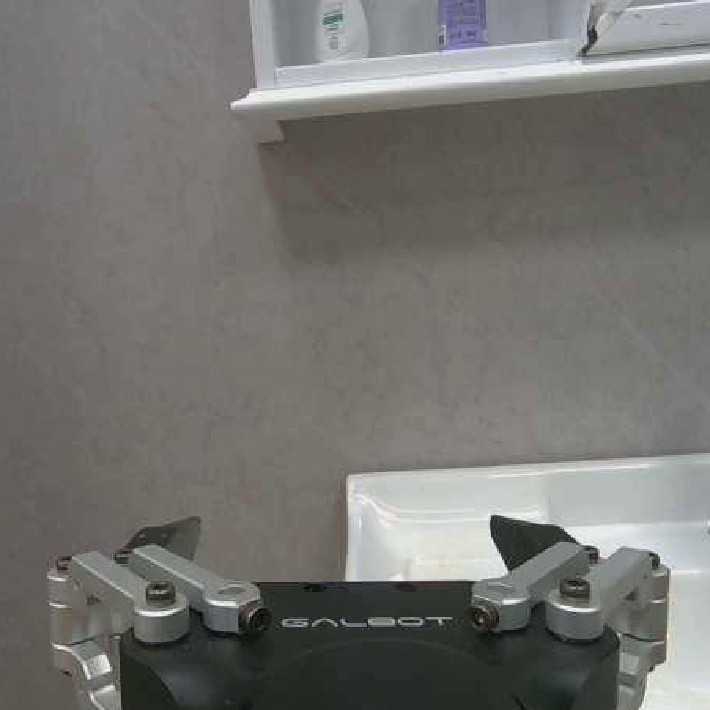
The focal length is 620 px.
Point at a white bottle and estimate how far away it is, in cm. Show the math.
Pixel: (340, 35)
Endpoints: (317, 31), (369, 31)
Apparent size = 369 - 317 = 52 px
Real size ~ 4.6 cm
Depth = focal length * real size / apparent size = 620 * 4.6 / 52 = 54.8 cm
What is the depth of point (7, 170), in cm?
66.1
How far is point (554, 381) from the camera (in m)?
0.674
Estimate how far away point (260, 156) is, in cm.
64.2
